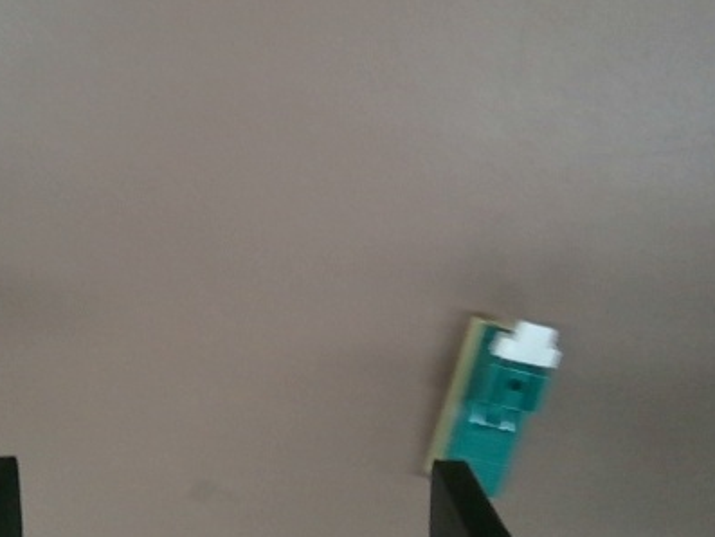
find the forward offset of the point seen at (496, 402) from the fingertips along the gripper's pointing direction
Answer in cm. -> 29.0 cm
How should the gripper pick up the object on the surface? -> Grip its sides gently.
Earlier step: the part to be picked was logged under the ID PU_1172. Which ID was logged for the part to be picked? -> The part was logged under the ID PU_1172.
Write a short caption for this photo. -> A small teal and white part with a tan edge lies on a plain greyish-brown surface.
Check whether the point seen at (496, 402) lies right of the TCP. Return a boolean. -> true
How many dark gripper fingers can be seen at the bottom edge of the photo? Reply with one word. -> Two
